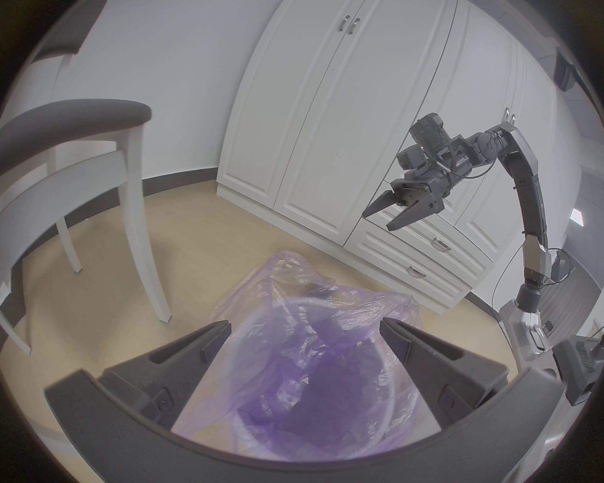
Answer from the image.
Depth estimate for the spot at pixel column 349, row 130, please. Report lengths in centimeters. Tell me briefly. Looks like 55.6 centimetres.
what is distance of the spot at pixel column 360, row 130 to the camera
Report lengths in centimeters. Tell me briefly. 54.3 centimetres from the camera.
hey which is further back, the spot at pixel column 391, row 111 or the spot at pixel column 312, row 226
Answer in a sentence. The spot at pixel column 312, row 226 is the farther one.
How much distance separates the camera from the spot at pixel column 386, row 306 (centimeters)? Tell me briefly. Estimated at 22.8 centimetres.
Give the depth of the spot at pixel column 288, row 175 relative to the camera. Report lengths in centimeters. Answer in a sentence. Its depth is about 71.8 centimetres.
How far away does the spot at pixel column 393, row 213 sit from the point where this was shot (centimeters)? Answer in a sentence. I'd say 63.2 centimetres.
what is distance between the spot at pixel column 391, row 111 and the spot at pixel column 393, row 213
Report lengths in centimeters. Answer in a sentence. The distance is about 42.0 centimetres.
